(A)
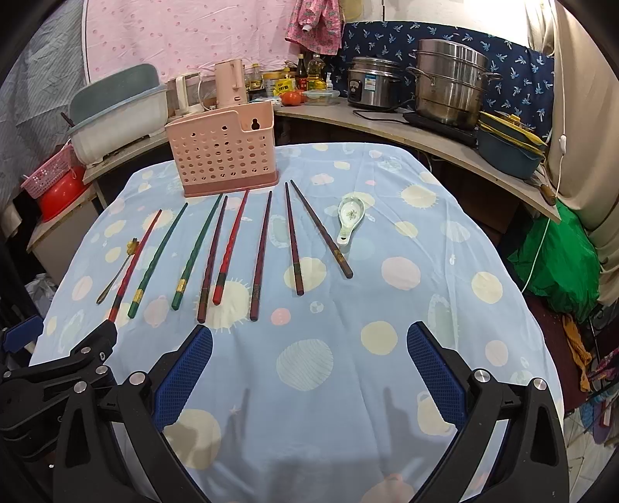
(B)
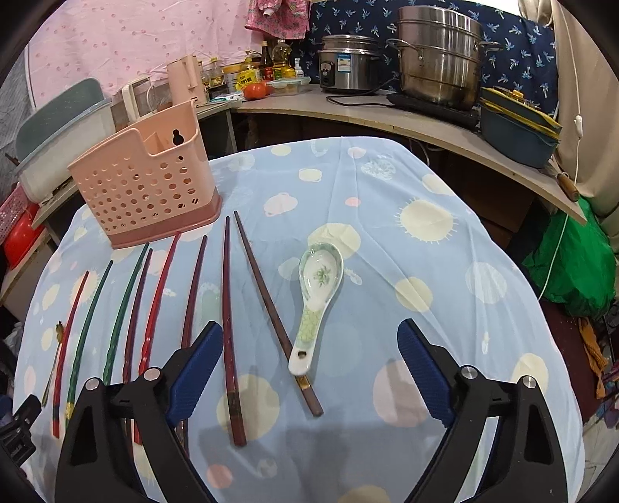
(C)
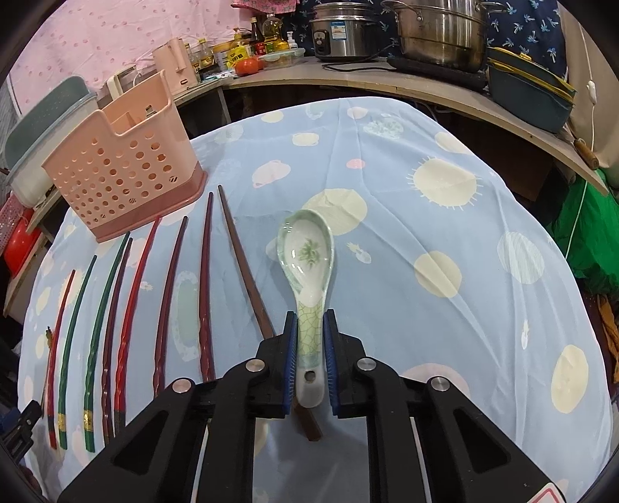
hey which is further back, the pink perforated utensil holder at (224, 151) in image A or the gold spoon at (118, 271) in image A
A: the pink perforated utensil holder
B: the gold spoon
A
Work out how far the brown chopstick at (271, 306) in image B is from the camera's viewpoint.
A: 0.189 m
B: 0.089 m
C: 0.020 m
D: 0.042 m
A
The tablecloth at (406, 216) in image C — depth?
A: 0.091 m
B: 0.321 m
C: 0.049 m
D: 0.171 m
D
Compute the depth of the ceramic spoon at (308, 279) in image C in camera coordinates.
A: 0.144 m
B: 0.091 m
A
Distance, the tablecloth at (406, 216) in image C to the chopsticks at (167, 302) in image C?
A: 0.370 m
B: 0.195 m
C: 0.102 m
B
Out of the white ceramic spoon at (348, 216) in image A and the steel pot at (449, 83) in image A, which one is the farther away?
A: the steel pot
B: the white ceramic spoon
A
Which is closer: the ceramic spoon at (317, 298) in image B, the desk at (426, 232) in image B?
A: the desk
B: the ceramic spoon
B
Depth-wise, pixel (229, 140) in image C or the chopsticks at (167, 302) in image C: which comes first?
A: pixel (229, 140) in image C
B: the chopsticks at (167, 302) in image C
B
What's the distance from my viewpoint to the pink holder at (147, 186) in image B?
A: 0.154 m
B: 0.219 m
B
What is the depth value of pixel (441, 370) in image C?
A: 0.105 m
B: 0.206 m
A
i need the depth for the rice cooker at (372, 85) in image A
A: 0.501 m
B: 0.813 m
B
